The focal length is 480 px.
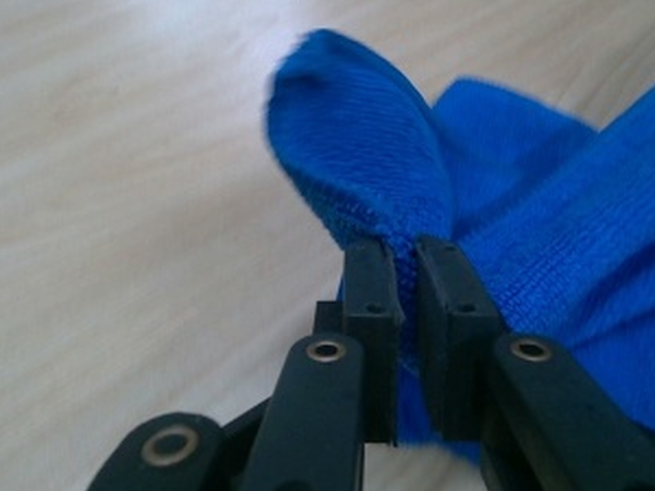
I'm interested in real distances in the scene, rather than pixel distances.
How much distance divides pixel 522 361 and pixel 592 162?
0.121 m

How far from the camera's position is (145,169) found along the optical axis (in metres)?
0.212

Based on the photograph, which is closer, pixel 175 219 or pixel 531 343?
pixel 531 343

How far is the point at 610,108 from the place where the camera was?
0.766 ft

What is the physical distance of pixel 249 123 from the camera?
8.97 inches

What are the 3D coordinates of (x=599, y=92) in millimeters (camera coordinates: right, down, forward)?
(142, -80, 240)

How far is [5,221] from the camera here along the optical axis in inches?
7.76

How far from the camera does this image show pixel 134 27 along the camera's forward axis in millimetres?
271

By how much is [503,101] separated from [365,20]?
0.346 ft

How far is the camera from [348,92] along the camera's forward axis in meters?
0.139

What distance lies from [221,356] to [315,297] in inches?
1.54

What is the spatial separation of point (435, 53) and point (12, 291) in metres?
0.228

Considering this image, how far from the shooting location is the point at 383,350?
7.7cm

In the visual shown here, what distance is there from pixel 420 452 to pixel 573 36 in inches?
9.84

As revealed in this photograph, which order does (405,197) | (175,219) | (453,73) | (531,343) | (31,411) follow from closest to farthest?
(531,343)
(405,197)
(31,411)
(175,219)
(453,73)

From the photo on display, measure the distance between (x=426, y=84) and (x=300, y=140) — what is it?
134mm

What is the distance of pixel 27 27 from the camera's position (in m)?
0.271

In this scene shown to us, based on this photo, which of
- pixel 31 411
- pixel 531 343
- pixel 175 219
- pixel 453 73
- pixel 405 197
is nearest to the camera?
pixel 531 343

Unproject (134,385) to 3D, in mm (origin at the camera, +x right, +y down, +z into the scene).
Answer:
(-64, 46, 160)

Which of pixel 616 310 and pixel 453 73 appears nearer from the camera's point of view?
pixel 616 310

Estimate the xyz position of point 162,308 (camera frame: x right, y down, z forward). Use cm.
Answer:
(-6.0, 2.3, 17.5)

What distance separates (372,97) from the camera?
0.141 meters

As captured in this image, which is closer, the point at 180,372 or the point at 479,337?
the point at 479,337
